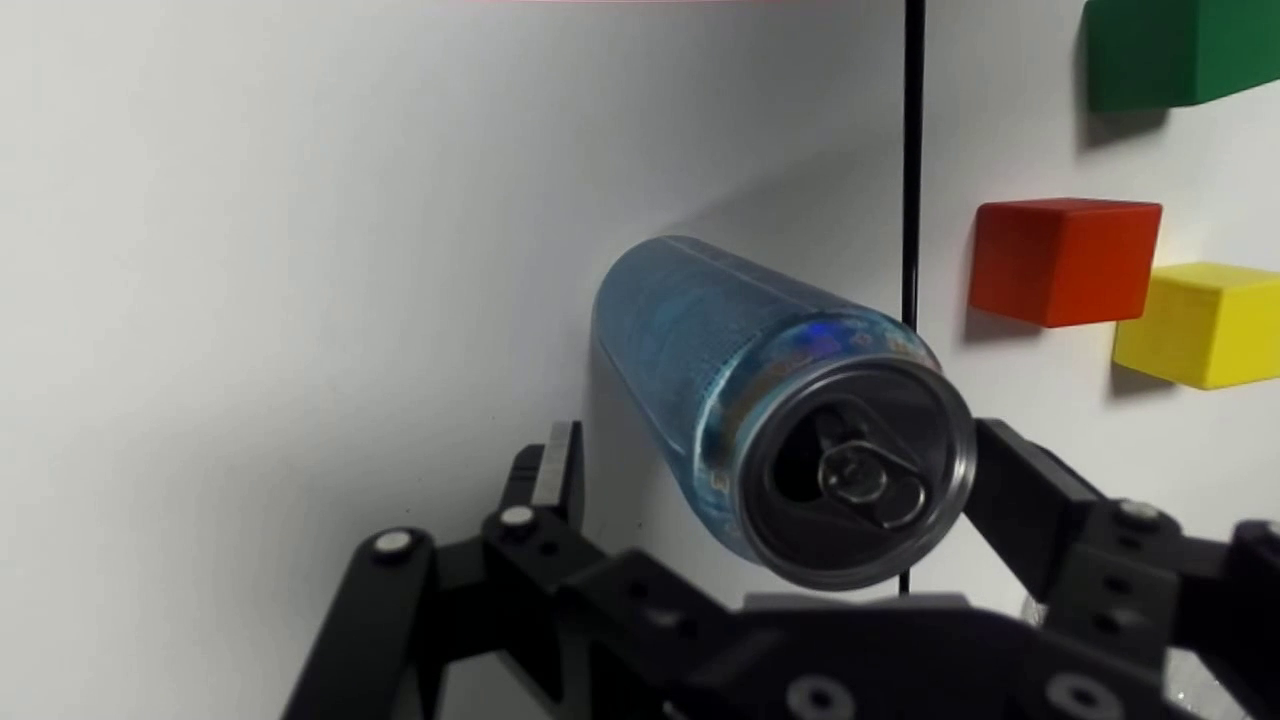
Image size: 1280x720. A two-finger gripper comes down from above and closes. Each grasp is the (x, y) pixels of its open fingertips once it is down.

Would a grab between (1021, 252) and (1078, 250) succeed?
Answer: No

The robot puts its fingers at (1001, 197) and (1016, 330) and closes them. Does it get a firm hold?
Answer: Yes

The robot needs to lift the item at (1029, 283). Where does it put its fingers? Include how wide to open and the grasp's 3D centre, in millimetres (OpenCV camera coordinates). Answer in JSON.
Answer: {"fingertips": [[1040, 171], [1040, 338]], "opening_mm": 78, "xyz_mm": [186, -46, 310]}

